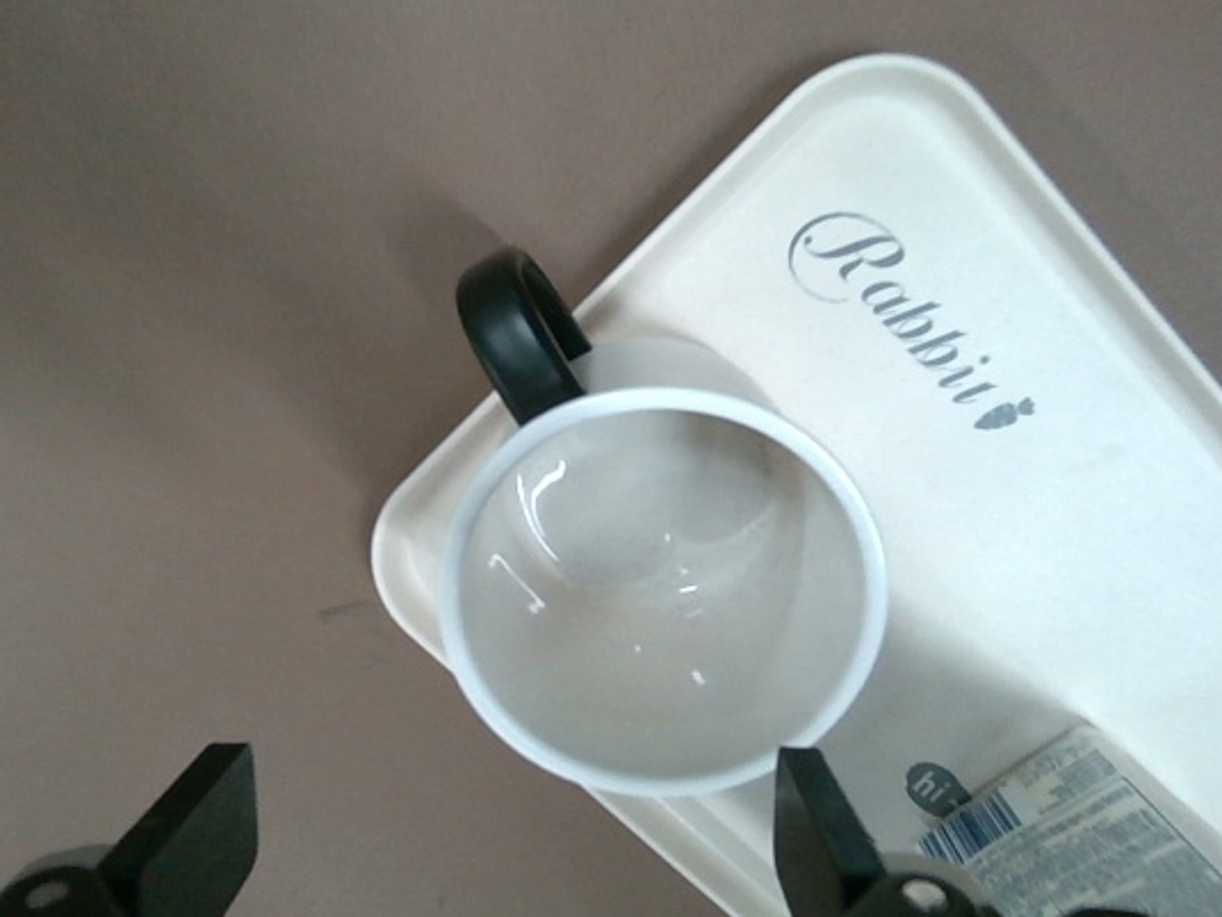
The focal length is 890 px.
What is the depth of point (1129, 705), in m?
0.28
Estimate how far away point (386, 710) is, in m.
0.30
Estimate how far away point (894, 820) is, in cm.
30.2
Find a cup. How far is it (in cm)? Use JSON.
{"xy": [662, 598], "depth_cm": 28.0}
